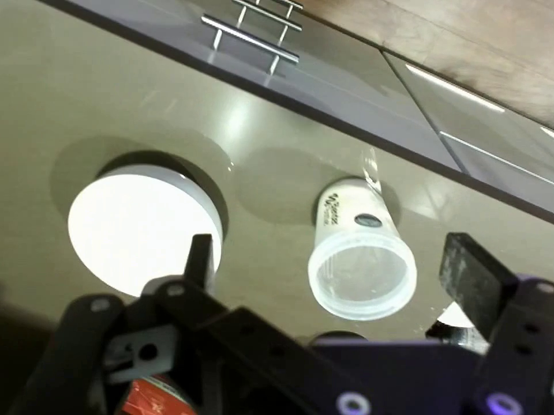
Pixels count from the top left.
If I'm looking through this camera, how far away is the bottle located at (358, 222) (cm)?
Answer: Maybe 38.1 centimetres.
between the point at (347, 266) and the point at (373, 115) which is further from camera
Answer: The more distant is the point at (373, 115).
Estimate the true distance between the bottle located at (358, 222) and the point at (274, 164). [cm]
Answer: approx 12.7 centimetres
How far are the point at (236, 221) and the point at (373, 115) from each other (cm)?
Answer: Straight line: 21.8 centimetres.
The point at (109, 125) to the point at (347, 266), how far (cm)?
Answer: I'd say 29.0 centimetres.
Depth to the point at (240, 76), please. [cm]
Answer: Roughly 44.5 centimetres.
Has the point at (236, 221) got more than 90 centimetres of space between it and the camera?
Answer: No
